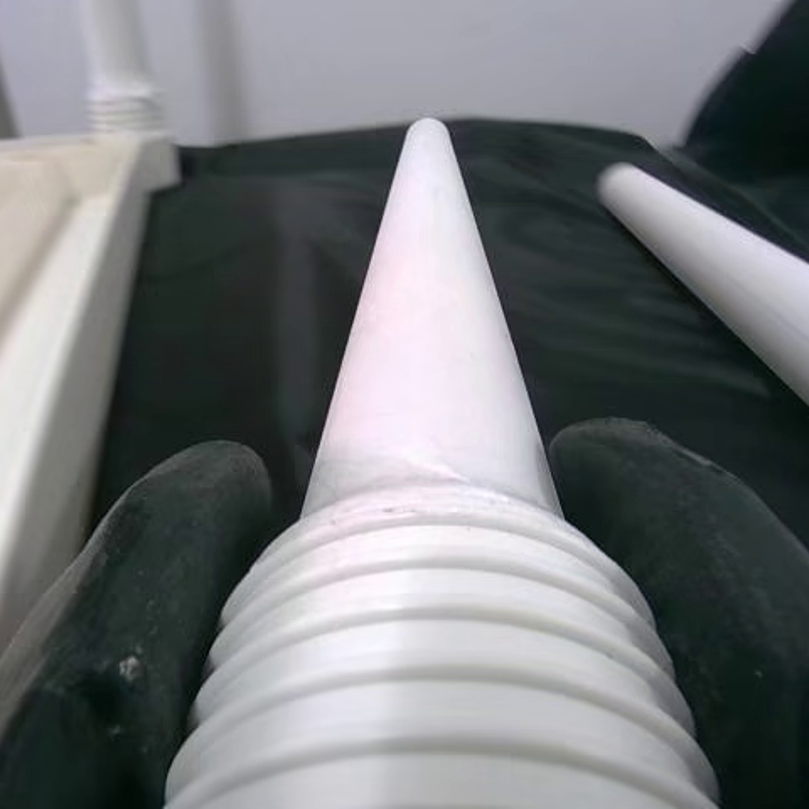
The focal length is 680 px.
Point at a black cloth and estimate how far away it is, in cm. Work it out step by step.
Position in the image: (76, 725)
Opposite edges: (39, 603), (195, 691)
Size in pixels = sqrt((195 - 39)^2 + (691 - 603)^2) = 179 px
Actual size ≈ 1.6 cm
Depth = focal length * actual size / size in pixels = 680 * 1.6 / 179 = 6.1 cm
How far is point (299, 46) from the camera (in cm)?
55.3
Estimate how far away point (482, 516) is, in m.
0.07
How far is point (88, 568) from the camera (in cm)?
6.4
